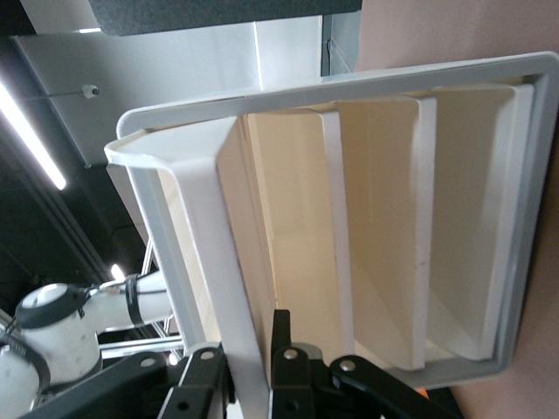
Point column 321, row 380: less than 200mm from camera? yes
What distance separates point column 514, row 99 from the camera? 235mm
Tell me how far into the scene point column 422, row 46 sits, measured from the camera. 409mm
Is point column 521, row 317 nearer to the point the photo was taken from than point column 136, row 373? no
Find the depth of point column 174, row 148. 115mm
